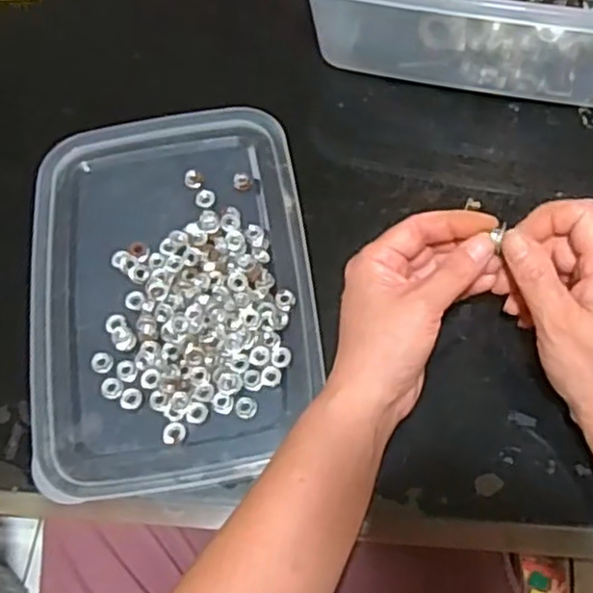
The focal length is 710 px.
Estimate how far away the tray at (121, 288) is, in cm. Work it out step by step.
Endpoints: (183, 112), (180, 491)
True size ≈ 23.3 cm
Size in pixels = √((183 - 180)² + (491 - 112)²) = 379 px
Distance from the camera = focal length × true size / size in pixels = 710 × 23.3 / 379 = 43.6 cm
